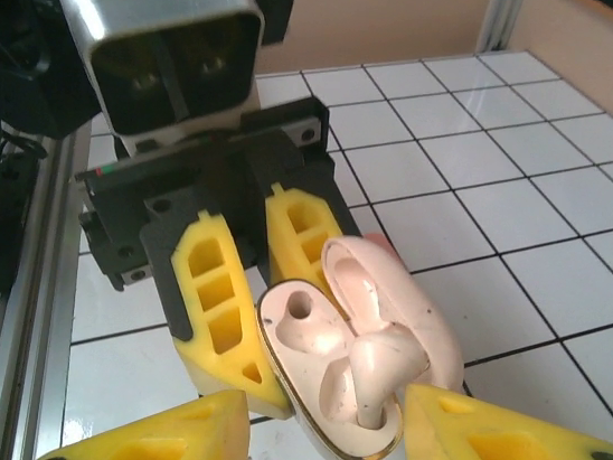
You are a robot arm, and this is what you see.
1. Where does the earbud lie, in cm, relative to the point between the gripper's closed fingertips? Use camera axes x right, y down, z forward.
(1.3, -0.8, 0.6)
